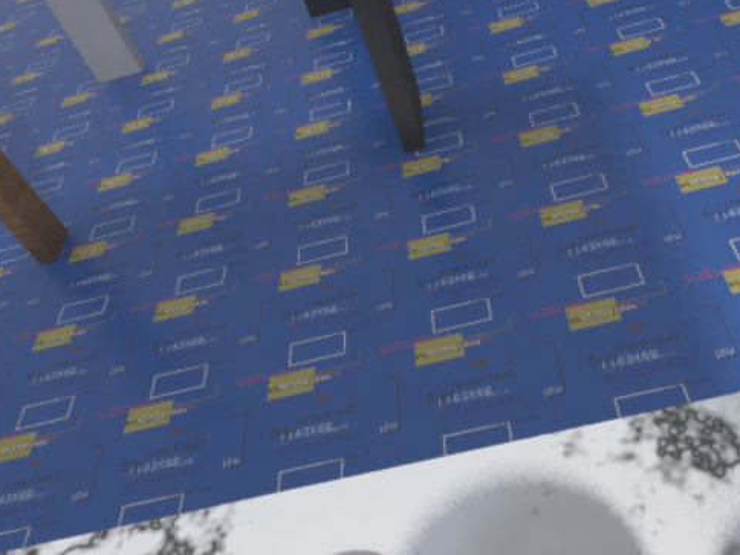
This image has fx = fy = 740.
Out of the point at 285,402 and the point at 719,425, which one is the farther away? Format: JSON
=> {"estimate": "point at 285,402"}
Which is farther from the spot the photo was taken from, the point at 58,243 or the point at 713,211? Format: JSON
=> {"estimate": "point at 58,243"}
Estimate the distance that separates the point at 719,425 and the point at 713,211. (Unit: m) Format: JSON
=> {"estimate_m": 1.45}
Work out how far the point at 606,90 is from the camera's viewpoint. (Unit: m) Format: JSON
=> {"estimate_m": 2.20}
